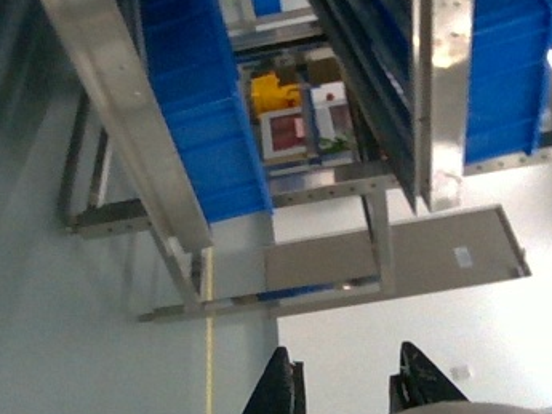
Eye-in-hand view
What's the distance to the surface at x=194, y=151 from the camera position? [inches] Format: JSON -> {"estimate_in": 50.0}
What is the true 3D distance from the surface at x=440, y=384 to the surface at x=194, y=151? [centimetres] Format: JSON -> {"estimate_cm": 118.3}
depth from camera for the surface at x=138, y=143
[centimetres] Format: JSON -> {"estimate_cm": 118.9}
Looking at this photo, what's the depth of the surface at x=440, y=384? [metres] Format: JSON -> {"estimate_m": 0.110}
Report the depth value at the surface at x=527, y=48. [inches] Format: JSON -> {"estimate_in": 43.9}
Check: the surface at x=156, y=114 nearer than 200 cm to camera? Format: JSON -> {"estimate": true}
